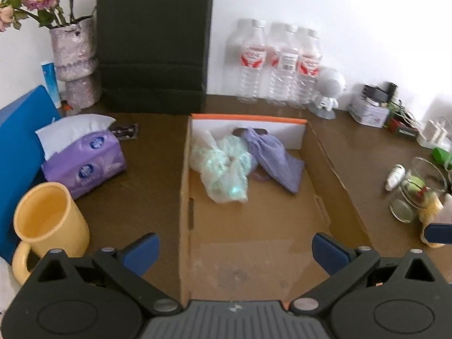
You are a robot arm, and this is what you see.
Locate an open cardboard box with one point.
(335, 178)
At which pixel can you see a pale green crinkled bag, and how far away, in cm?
(222, 169), 35 centimeters
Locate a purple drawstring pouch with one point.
(274, 156)
